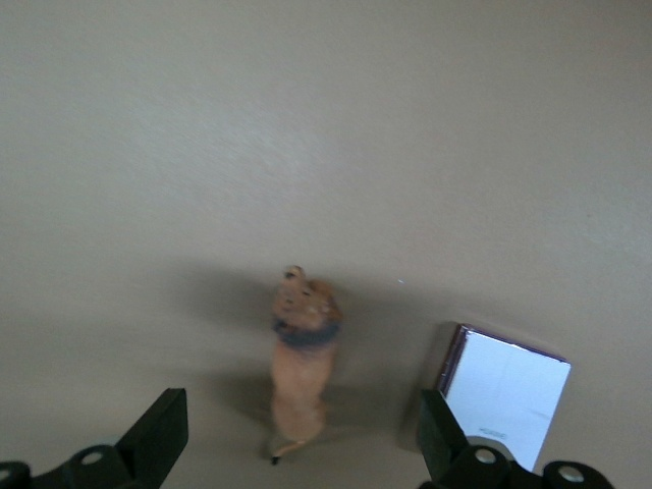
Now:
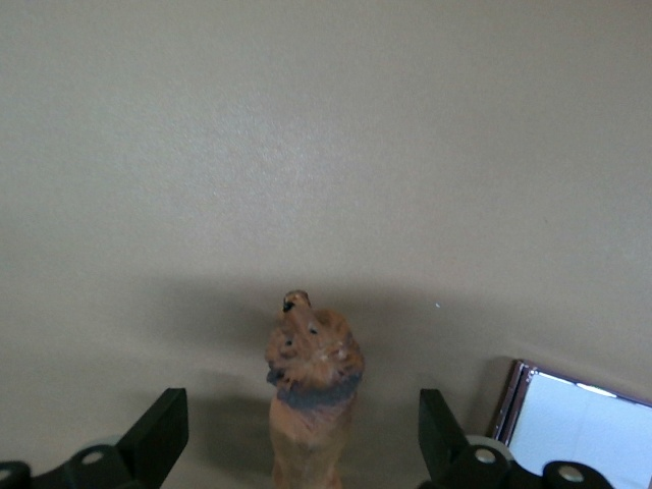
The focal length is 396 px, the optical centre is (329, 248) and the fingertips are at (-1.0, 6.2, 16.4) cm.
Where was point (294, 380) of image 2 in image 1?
[291, 326]
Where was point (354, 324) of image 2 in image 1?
[335, 292]
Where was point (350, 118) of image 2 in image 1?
[336, 134]
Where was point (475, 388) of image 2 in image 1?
[427, 345]
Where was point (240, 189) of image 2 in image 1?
[248, 188]
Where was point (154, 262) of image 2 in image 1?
[178, 244]
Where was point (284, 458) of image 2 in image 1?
[282, 387]
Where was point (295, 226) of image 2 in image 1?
[291, 217]
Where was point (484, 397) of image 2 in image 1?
[434, 352]
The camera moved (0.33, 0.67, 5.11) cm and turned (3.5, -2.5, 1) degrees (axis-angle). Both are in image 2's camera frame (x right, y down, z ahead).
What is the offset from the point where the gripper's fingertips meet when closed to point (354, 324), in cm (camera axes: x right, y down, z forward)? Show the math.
Same point in image 1: (335, 292)
Lens distortion: small
Corrected for the turn = (335, 292) rotated by (-3.5, 2.5, -1) degrees = (353, 317)
Disparity in y = 317 - 324 = -7 px, too small to triangulate
Depth ~ 18.6 cm
Right of the camera = (x - centre x) * depth / focal length = (354 - 329) * 18.6 / 396 = 1.2 cm
Down from the camera = (y - centre y) * depth / focal length = (324 - 248) * 18.6 / 396 = 3.6 cm
Offset = (right, down, depth) - fingertips = (1.2, 3.6, 18.6) - (-1.0, 6.2, 16.4) = (2.2, -2.6, 2.2) cm
Between the fingers? no
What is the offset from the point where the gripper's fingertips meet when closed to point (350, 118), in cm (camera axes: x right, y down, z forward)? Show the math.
Same point in image 1: (336, 134)
Lens distortion: small
Corrected for the turn = (336, 134) rotated by (-3.5, 2.5, -1) degrees = (351, 159)
Disparity in y = 159 - 118 = 41 px
Pixels from centre = 159 - 248 = -89 px
Depth = (focal length * move down - pixels from centre * move ahead) / disparity = (396 * 0.67 - (-89) * 5.11) / 41 = (265.32 - (-454.79)) / 41 = 720.11 / 41 = 17.6 cm
Right of the camera = (x - centre x) * depth / focal length = (350 - 329) * 17.6 / 396 = 0.9 cm
Down from the camera = (y - centre y) * depth / focal length = (118 - 248) * 17.6 / 396 = -5.8 cm
Offset = (right, down, depth) - fingertips = (0.9, -5.8, 17.6) - (-1.0, 6.2, 16.4) = (1.9, -12.0, 1.2) cm
Between the fingers? no
